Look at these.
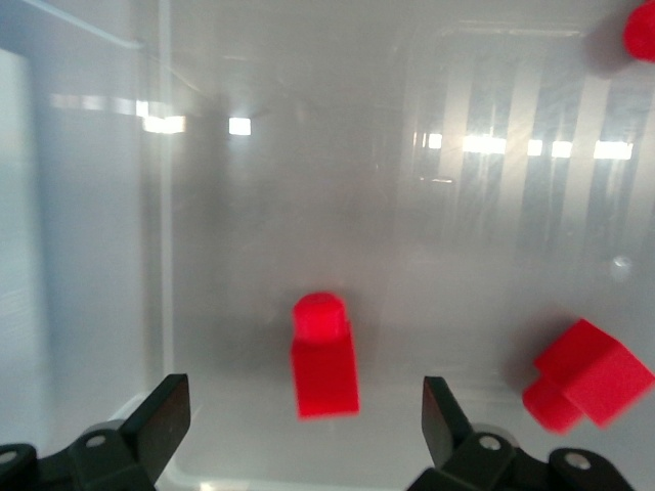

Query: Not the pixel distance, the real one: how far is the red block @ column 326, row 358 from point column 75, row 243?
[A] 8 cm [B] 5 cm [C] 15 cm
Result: C
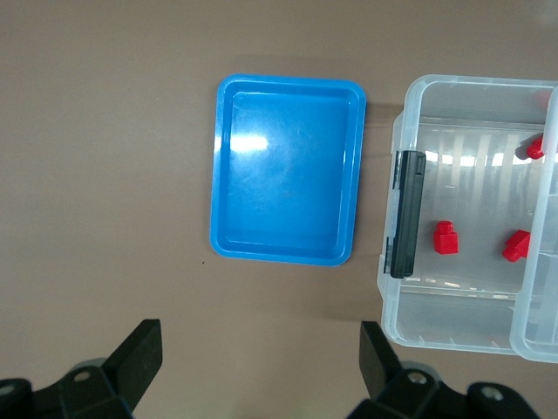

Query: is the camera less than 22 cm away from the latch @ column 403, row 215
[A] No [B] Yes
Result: A
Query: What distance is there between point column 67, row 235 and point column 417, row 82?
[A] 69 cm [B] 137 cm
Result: A
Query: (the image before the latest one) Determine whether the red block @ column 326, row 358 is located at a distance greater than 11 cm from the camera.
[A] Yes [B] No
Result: A
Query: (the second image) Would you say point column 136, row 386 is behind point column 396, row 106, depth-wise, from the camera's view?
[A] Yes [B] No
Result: B
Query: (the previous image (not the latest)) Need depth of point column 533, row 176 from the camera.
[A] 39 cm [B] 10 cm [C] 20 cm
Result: C
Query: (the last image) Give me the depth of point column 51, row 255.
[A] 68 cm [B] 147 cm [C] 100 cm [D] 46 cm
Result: A
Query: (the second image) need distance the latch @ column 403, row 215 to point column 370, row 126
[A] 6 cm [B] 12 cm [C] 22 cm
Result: C
